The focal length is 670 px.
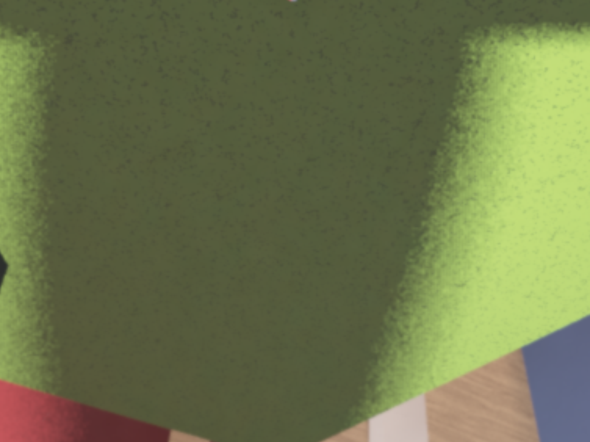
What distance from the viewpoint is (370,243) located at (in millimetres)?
261

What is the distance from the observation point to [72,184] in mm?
242

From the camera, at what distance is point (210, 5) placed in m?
0.18

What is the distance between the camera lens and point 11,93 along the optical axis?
0.21 meters

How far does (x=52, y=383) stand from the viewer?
1.217 feet

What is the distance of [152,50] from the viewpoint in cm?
19.3

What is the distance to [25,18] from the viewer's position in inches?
7.35

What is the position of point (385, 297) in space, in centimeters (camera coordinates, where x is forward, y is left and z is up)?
(29.1, -3.9, -3.2)

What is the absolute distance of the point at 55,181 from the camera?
24.1cm

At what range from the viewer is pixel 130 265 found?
28.1 centimetres

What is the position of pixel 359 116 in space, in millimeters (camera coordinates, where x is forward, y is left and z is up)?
(209, -20, 33)
